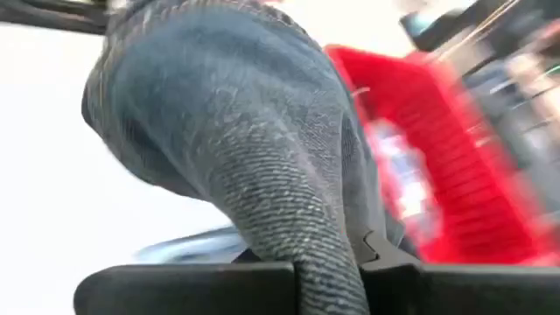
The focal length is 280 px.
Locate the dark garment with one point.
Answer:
(328, 254)

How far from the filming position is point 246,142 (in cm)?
8.7

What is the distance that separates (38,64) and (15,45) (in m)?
0.055

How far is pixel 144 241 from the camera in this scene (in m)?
0.478

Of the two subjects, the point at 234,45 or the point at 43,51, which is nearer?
the point at 234,45

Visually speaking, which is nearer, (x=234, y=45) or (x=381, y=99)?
(x=234, y=45)

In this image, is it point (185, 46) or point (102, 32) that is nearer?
point (185, 46)

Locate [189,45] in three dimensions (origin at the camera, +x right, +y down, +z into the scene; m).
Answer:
(-0.034, -0.042, 0.105)

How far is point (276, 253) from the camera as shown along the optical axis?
0.060 meters

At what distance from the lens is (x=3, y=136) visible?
460mm

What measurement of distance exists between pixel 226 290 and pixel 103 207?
53.6 centimetres

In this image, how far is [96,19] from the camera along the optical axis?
0.599 metres

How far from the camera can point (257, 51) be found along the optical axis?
108 millimetres

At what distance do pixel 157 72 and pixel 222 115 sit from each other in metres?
0.034

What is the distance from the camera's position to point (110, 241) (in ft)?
1.496

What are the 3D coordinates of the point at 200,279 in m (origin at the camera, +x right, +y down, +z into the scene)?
(-0.010, 0.014, 0.033)

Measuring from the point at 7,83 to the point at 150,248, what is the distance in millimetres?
394

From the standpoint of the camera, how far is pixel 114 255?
0.449m
